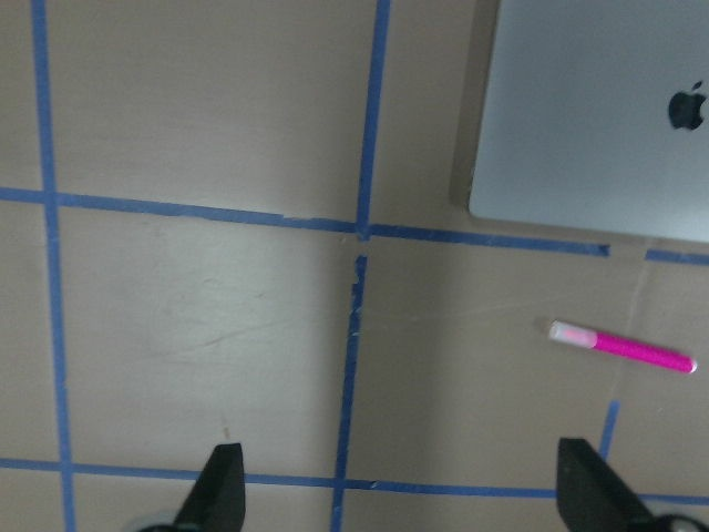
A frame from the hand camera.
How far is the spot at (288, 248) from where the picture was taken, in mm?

The depth is 410 mm.

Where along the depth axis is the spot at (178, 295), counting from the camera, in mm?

415 mm from the camera.

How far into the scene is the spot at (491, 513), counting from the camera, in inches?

Estimated at 19.1 in.

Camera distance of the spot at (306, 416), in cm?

I'd say 44.9 cm.

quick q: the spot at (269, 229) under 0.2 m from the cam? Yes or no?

no

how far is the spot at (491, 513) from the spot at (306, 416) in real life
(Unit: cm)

The distance is about 20.3 cm.

